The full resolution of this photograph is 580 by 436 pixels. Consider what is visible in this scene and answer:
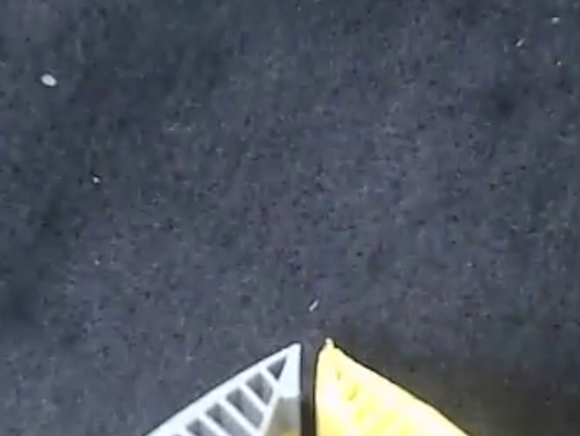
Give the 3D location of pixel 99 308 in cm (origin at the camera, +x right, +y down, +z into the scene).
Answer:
(-3.3, 1.6, 14.3)

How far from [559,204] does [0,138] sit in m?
0.100

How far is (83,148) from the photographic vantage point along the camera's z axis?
148 millimetres

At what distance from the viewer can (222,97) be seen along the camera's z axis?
14.5 cm

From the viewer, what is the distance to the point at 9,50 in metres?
0.153

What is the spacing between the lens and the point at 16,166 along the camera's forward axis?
0.149m

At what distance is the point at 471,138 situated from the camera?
13.6 centimetres

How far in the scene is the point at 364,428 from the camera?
0.349 feet

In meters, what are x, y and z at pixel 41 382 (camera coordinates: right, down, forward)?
(-0.043, 0.029, 0.143)

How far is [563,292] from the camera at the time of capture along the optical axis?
0.130 m

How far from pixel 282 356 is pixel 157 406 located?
0.028 m

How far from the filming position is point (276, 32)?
0.474 feet

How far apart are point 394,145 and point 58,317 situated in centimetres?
6.6

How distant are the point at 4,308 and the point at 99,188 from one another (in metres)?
0.027

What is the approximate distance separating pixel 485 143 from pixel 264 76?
41mm

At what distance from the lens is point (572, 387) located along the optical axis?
0.419 ft

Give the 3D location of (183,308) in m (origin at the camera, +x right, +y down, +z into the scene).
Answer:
(-0.018, 0.016, 0.140)

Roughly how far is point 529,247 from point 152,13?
0.079 meters
